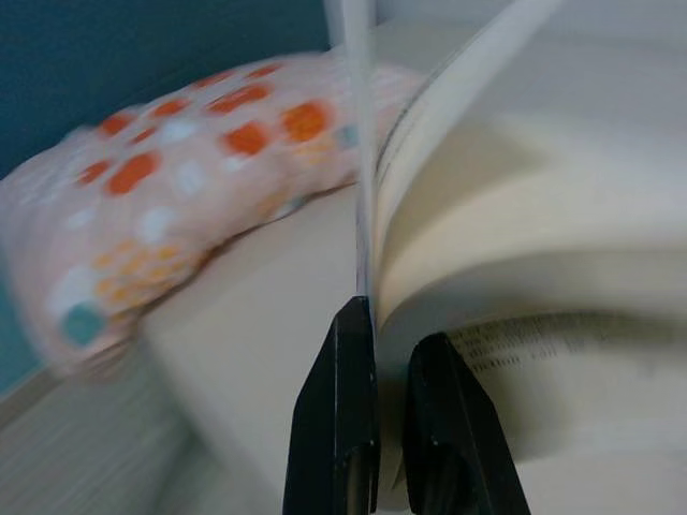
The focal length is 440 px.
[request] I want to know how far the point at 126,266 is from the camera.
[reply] The camera is 19.1 inches from the point at 126,266.
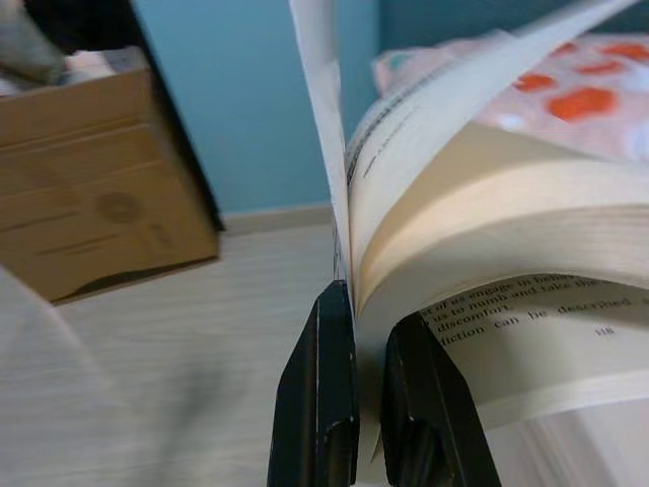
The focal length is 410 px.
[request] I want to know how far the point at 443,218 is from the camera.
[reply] The camera is 2.8 inches from the point at 443,218.
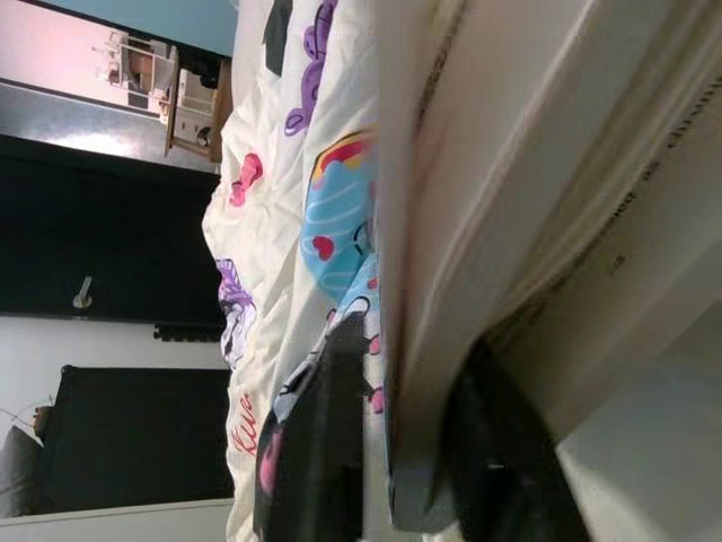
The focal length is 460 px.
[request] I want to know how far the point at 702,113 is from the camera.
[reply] The camera is 2.6 inches from the point at 702,113.
